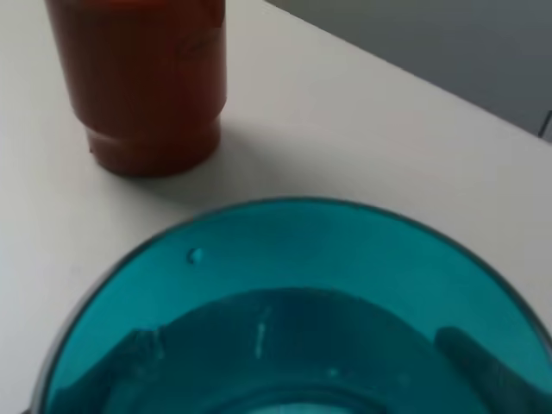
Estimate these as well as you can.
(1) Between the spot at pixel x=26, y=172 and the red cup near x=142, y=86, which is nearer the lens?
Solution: The red cup near x=142, y=86, by the look of it.
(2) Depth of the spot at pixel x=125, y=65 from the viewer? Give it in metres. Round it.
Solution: It's about 0.22 m away.
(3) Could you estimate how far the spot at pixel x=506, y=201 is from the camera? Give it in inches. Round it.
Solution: I'd say 11 in.
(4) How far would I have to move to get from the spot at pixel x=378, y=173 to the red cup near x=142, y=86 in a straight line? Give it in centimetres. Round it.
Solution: roughly 13 cm
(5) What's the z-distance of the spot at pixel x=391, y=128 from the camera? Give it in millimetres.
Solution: 307 mm, roughly.
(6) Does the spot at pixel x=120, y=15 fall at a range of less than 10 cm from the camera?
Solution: nope
